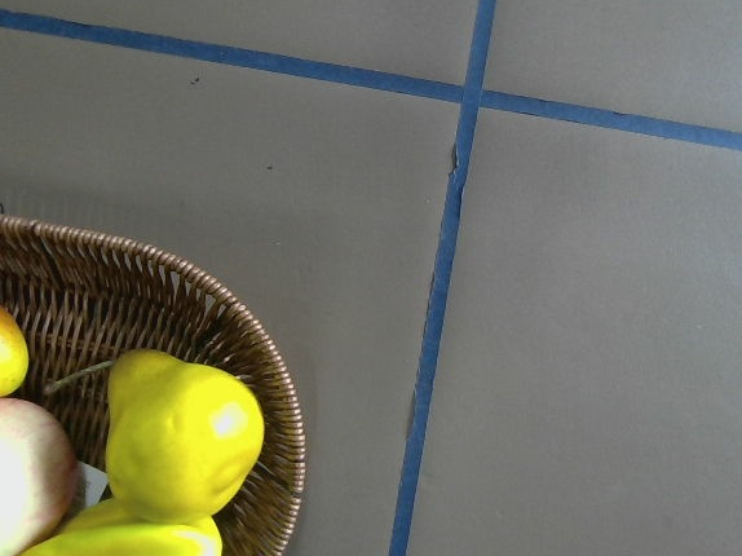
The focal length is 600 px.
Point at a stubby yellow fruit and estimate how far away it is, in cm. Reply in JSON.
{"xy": [185, 438], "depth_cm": 27.7}
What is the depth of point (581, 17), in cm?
35.0
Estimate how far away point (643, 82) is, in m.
0.353
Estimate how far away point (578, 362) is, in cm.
35.8
